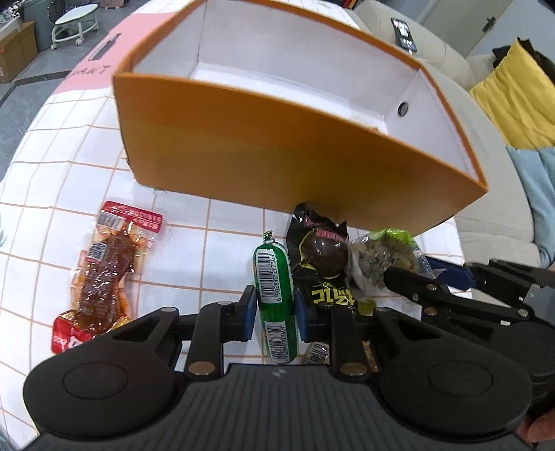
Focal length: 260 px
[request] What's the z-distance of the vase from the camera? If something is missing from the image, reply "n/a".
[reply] n/a
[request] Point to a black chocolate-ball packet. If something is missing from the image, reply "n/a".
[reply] (x=323, y=257)
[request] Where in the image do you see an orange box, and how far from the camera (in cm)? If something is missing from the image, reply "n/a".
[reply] (x=278, y=167), 17.2 cm
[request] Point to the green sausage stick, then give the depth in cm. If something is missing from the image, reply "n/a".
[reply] (x=276, y=295), 13.9 cm
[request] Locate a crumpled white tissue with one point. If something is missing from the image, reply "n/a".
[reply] n/a
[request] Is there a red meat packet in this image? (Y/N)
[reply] Y
